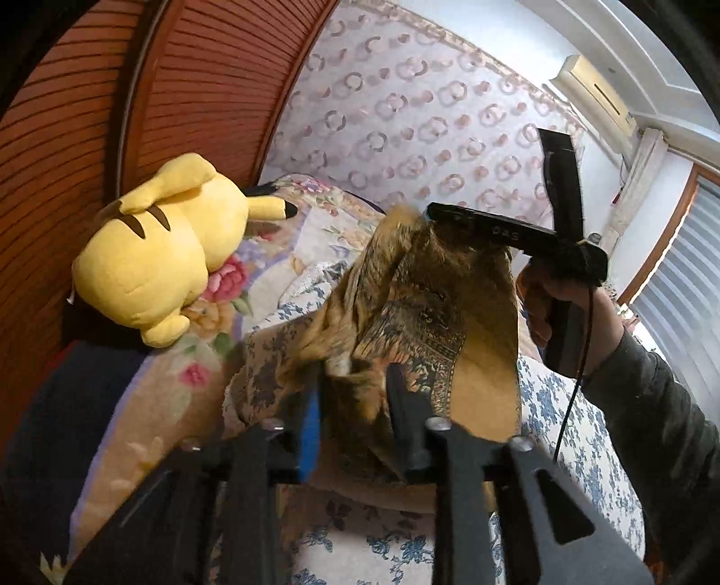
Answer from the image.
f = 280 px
* **the spot at (x=299, y=519) depth estimate:** 0.12 m.
* **depth to the mustard patterned garment near (x=419, y=306):** 0.21 m.
* **distance camera to the spot at (x=329, y=224):** 1.01 m.
* **the spot at (x=233, y=315) or the spot at (x=227, y=119) in front:** The spot at (x=233, y=315).
* **the spot at (x=212, y=181) distance to camera:** 0.44 m.
* **proximity winner the spot at (x=258, y=263) vs the spot at (x=177, y=326):** The spot at (x=177, y=326).
